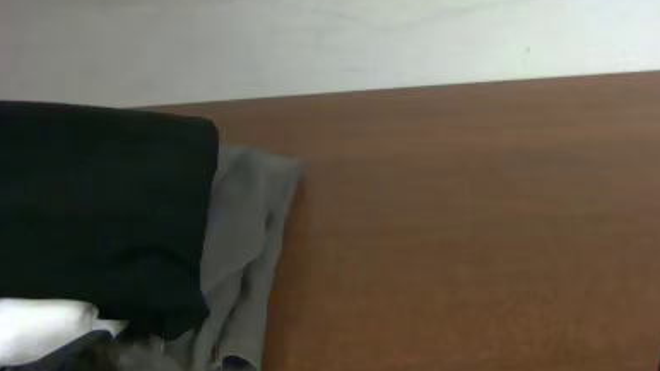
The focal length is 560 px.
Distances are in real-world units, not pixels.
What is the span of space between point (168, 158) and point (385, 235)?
0.15 meters

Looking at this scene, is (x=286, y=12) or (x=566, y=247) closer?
(x=566, y=247)

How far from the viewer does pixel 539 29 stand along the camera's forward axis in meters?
0.56

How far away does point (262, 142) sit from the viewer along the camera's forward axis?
0.55m

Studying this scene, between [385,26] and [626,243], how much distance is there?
33.7 cm

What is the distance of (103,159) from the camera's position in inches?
13.72

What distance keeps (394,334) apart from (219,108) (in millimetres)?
383

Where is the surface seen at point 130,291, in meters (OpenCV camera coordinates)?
(-0.091, 0.049, 0.271)

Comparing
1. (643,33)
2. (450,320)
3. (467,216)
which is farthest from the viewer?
(643,33)

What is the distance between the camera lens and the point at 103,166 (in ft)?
1.11

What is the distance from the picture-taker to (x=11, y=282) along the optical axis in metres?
0.27

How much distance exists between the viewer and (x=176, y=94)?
64.0 cm

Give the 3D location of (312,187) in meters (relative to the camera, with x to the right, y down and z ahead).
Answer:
(-0.013, 0.001, 0.465)

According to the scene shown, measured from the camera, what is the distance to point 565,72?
0.59 metres

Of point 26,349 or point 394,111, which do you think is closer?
point 26,349

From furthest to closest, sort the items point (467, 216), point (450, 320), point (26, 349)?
1. point (467, 216)
2. point (450, 320)
3. point (26, 349)

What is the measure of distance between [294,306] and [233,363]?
5.9cm

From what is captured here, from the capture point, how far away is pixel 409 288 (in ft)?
1.15

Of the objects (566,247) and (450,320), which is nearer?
(450,320)

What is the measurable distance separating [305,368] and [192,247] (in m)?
0.09

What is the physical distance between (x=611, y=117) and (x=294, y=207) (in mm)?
311

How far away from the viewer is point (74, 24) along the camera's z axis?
606mm

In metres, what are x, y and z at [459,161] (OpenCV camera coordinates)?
(0.111, -0.021, 0.468)
